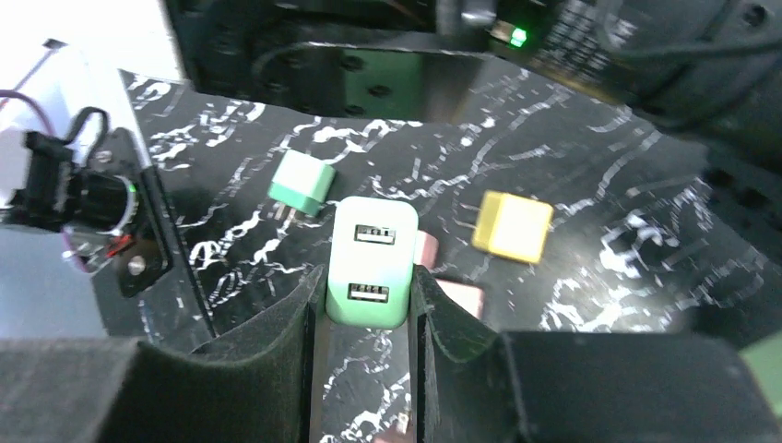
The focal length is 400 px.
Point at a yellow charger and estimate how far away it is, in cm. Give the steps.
Location: (514, 227)
Edge pixels: (478, 217), (546, 236)
Apparent span = √((546 − 478)² + (236 − 217)²) = 71 px
Actual span ≈ 4.6 cm
Distance = focal length × actual span / apparent span = 400 × 4.6 / 71 = 25.9 cm
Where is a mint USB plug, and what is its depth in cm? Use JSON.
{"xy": [372, 258], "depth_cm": 11.8}
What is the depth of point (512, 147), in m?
0.302
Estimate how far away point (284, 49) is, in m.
0.090
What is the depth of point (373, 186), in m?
0.338
